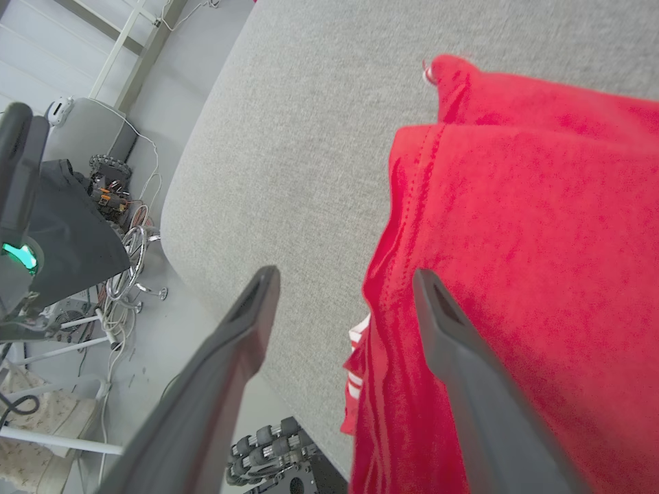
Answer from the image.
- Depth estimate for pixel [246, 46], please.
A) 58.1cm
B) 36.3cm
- B) 36.3cm
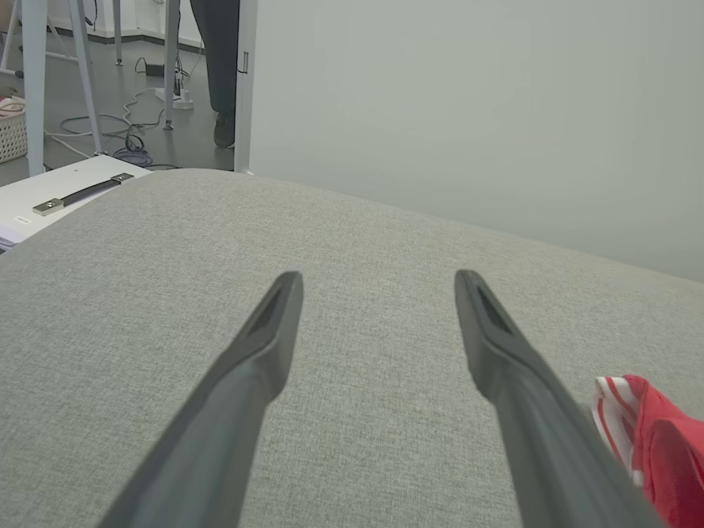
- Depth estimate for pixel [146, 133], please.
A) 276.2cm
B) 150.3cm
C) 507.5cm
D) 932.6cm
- B) 150.3cm
